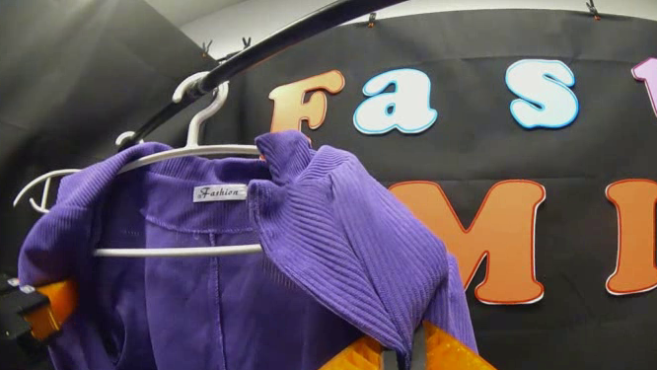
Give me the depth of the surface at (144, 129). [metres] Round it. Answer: approximately 0.44 metres
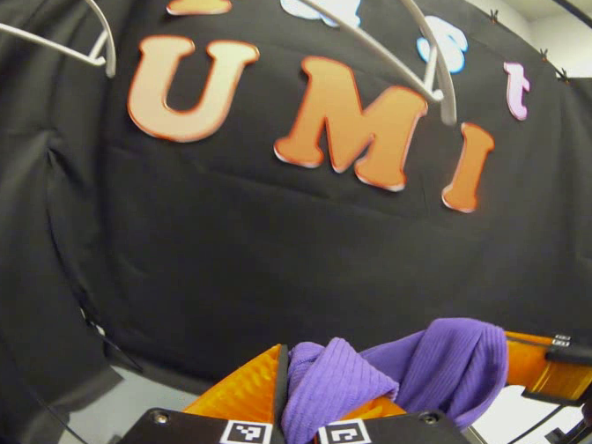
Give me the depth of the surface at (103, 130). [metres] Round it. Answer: approximately 0.61 metres
